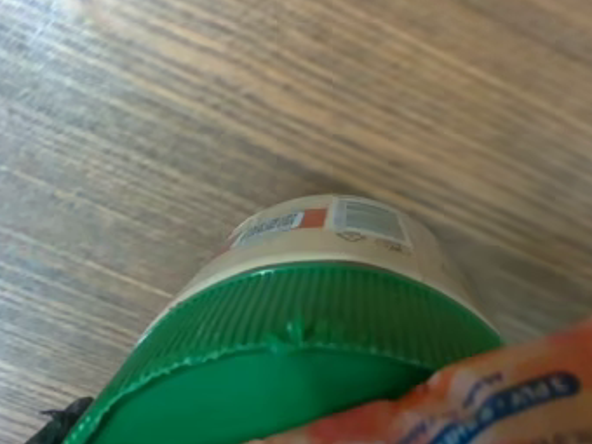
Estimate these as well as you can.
<question>Taking depth into account, what's the distance between the point at [540, 187] and the point at [530, 20]? No need to be exact.</question>
<answer>0.04 m</answer>
<question>I'd like to know the distance between the point at [490, 70] and the point at [206, 131]. No need to be exact.</question>
<answer>0.08 m</answer>
<question>What is the distance between the point at [63, 74] and the point at [56, 188], measured point to point? No need to be exact.</question>
<answer>0.03 m</answer>
<question>Range to the point at [540, 187]? No need to be exact.</question>
<answer>0.15 m</answer>
